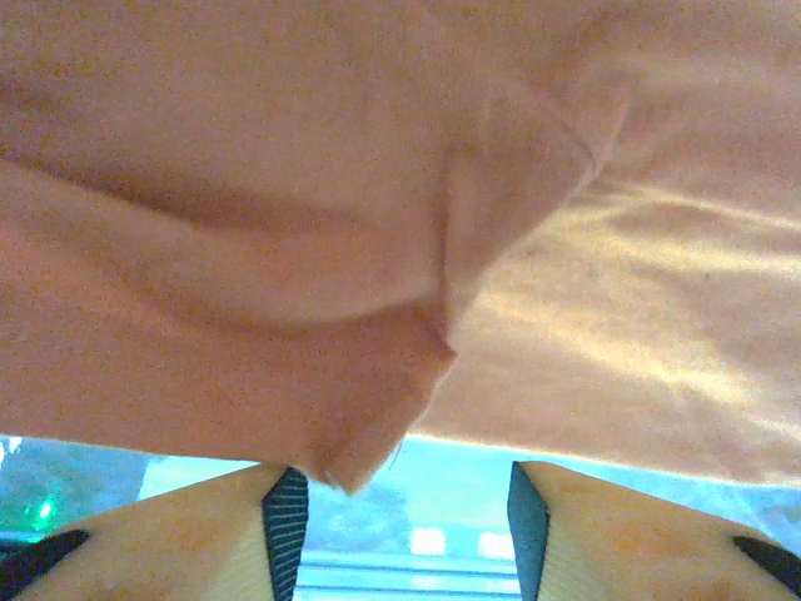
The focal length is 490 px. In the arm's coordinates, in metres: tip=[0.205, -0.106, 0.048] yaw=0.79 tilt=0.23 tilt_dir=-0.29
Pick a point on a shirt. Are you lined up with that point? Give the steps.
Shirt: at (250, 251)
Where the gripper would land: (394, 347)
Error right in the image ≈ -0.027 m
Error up in the image ≈ 0.029 m
Image right, in the arm's axes = (cos(yaw), sin(yaw)) = (cos(0.79), sin(0.79)) = (0.704, 0.710)
Image up, in the arm's axes = (-sin(yaw), cos(yaw)) = (-0.710, 0.704)
Move = error right · image right + error up · image up = -0.027 · (0.704, 0.710) + 0.029 · (-0.710, 0.704) = (-0.040, 0.001) m
Target = tip + move = (0.205, -0.106) + (-0.040, 0.001) = (0.165, -0.105) m
Distance to move = √((-0.040)² + 0.001²) = 0.040 m
Lined up (within 0.02 m)? 0.040 ≥ 0.02, so no
